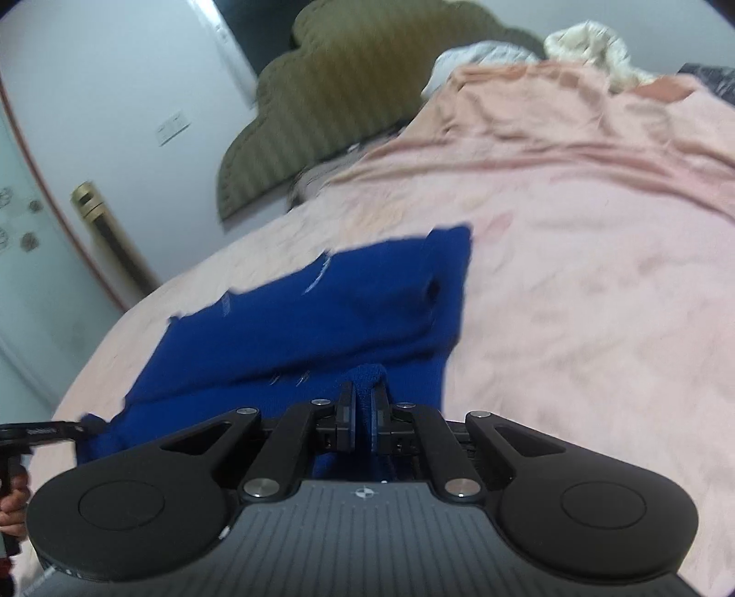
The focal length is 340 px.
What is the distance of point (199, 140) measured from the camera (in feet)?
4.22

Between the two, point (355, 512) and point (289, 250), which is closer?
point (355, 512)

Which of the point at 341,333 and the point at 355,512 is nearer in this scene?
the point at 355,512

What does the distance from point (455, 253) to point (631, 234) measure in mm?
154

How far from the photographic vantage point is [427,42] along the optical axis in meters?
1.27

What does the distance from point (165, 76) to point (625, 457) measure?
1825 millimetres

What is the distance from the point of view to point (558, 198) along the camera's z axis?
28.4 centimetres

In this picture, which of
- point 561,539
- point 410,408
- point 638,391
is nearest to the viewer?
point 561,539

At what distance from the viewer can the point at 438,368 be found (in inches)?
8.22

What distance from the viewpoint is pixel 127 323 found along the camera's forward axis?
29.28 inches

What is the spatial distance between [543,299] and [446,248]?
9.8 cm

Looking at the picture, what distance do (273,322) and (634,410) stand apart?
32.2 centimetres

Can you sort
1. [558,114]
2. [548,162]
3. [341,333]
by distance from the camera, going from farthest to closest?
1. [558,114]
2. [548,162]
3. [341,333]

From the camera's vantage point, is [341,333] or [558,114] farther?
[558,114]

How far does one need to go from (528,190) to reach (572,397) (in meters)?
0.25

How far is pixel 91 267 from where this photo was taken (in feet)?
4.38

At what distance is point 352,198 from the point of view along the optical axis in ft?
1.97

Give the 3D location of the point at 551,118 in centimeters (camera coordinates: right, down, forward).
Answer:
(31.0, -31.3, 44.1)

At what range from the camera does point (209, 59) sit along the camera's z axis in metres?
1.14

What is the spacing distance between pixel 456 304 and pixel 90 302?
5.658 feet

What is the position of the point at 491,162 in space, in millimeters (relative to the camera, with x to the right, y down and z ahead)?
(171, -193, 406)

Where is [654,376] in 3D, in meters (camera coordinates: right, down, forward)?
(0.153, 0.036, 0.128)

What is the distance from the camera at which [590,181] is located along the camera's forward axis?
0.28m
